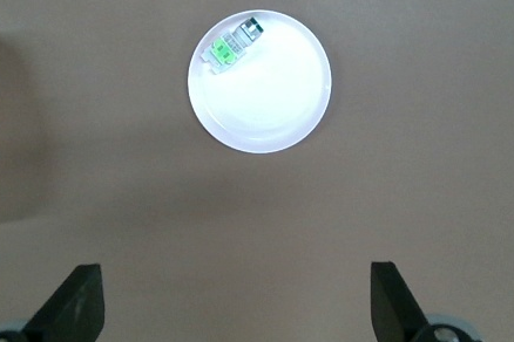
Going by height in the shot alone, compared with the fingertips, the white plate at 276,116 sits higher.
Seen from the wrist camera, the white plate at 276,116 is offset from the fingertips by 3 centimeters to the right.
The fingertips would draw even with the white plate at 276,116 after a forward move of 44 centimeters.
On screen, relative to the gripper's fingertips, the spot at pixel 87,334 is lower.
